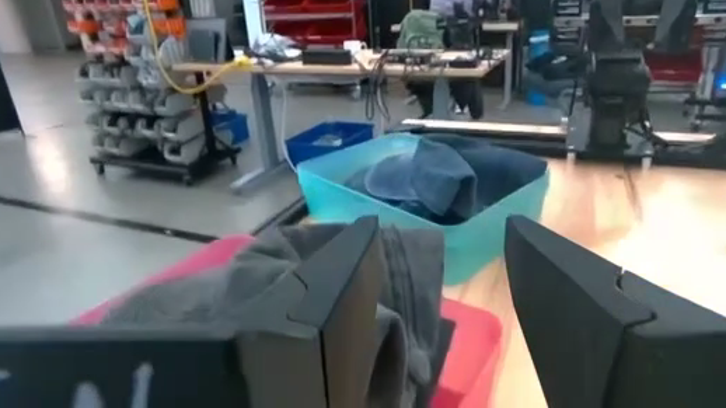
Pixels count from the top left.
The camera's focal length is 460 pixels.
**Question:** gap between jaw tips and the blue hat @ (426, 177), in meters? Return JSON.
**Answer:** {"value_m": 0.342}

